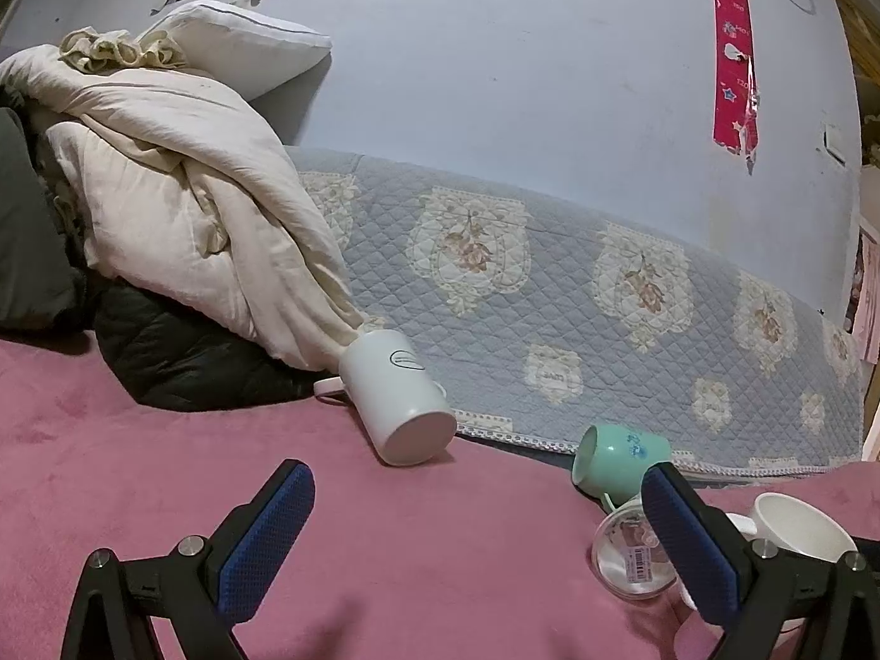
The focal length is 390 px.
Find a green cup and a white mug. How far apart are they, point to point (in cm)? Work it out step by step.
Green cup: at (615, 457), depth ≈ 36.7 cm
White mug: at (405, 412), depth ≈ 30.5 cm
Gap in the image plane ≈ 20.7 cm
Depth gap = 36.7 − 30.5 = 6.2 cm
Distance = √(gap in the image plane² + depth gap²) = √(20.7² + 6.2²) = 21.6 cm
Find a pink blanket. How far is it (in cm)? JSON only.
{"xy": [436, 608], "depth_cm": 18.1}
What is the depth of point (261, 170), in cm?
32.6
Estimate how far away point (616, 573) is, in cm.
24.1
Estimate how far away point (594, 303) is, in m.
0.576
